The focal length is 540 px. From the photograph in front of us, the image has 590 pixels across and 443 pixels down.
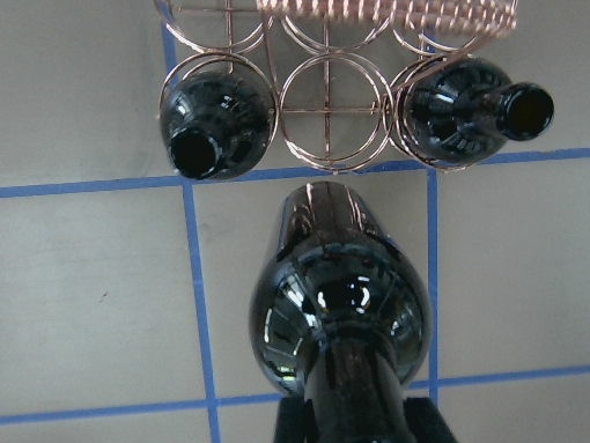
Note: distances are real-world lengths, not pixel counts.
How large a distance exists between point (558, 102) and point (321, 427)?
477mm

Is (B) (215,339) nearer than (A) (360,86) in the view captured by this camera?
No

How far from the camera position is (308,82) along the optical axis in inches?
19.54

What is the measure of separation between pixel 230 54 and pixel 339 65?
0.099m

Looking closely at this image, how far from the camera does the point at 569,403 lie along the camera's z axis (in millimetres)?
577

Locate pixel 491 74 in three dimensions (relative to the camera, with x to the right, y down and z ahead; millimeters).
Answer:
(122, -92, 333)

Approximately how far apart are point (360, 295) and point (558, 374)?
1.582 ft

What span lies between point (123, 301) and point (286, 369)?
38.7 centimetres

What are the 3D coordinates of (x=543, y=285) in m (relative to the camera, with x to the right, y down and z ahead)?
(0.257, 0.066, 0.547)

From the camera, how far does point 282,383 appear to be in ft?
0.644

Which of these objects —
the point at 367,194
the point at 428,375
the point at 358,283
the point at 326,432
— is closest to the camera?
the point at 326,432

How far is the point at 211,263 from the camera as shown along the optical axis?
0.534 m

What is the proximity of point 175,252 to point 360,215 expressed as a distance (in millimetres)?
312

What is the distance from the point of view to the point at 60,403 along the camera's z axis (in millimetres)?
563

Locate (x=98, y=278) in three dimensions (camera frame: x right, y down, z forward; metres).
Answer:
(-0.192, 0.056, 0.535)

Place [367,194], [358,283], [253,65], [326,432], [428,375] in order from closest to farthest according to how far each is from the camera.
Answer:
[326,432], [358,283], [253,65], [367,194], [428,375]

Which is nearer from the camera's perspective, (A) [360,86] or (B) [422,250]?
(A) [360,86]

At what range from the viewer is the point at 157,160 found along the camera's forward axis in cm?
51.2

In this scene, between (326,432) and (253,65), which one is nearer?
(326,432)

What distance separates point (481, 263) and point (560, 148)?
0.443 ft

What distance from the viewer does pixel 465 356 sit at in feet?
1.844

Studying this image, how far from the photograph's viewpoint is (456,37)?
491mm

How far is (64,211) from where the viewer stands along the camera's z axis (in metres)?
0.520
